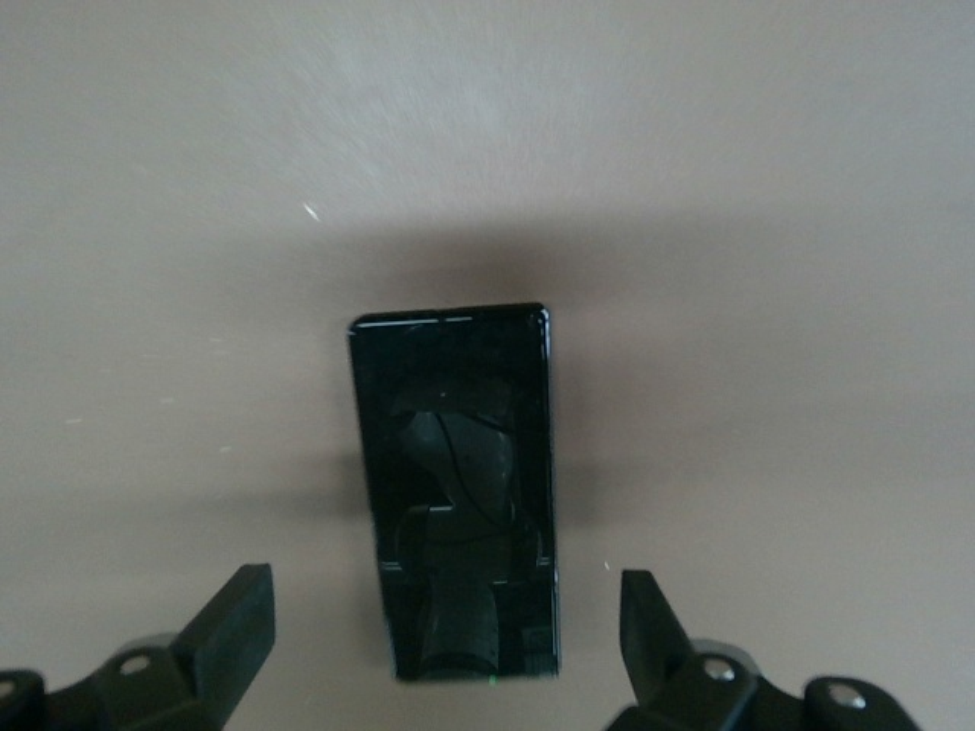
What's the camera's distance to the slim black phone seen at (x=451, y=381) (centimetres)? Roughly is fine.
21
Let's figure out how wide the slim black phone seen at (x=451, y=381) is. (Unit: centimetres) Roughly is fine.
7
